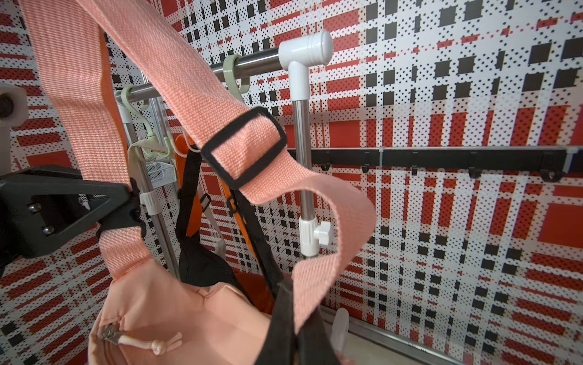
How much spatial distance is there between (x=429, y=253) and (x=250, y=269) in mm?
608

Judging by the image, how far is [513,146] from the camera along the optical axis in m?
0.31

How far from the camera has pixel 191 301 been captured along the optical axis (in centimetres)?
23.2

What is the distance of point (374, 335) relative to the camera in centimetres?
54.4

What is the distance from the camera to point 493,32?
0.967 ft

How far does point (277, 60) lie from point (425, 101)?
0.923 feet

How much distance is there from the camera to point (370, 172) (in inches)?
17.71

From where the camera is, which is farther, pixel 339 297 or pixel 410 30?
pixel 339 297

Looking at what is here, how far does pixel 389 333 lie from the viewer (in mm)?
550

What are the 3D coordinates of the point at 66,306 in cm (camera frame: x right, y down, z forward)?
(-61.8, 32.1, 55.4)

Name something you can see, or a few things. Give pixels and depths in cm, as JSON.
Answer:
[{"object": "glossy white plastic elbow", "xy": [304, 50], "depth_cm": 21.0}, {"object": "smooth black plastic slider", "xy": [218, 169], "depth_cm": 12.9}]

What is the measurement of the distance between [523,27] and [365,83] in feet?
0.70

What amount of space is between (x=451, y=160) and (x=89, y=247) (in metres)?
0.91

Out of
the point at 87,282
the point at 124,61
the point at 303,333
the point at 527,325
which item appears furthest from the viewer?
the point at 124,61

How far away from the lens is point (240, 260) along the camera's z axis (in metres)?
0.81

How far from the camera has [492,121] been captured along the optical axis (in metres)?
0.33

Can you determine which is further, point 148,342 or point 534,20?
point 534,20

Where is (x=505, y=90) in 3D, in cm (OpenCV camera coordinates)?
(32.0, -12.6, 30.8)
